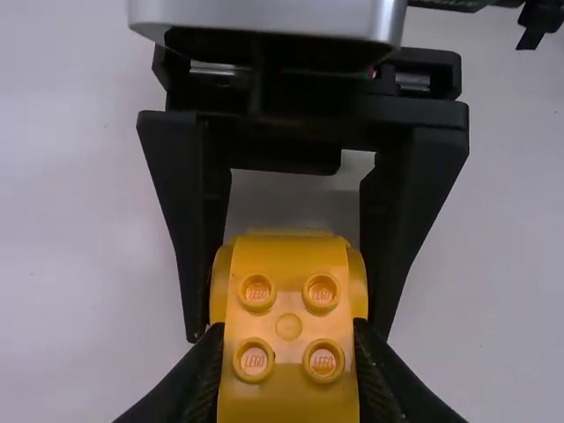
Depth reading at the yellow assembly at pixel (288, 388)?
about 7.9 cm
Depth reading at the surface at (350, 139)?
about 11.9 cm
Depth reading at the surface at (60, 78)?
about 22.0 cm
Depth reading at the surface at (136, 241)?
about 16.0 cm
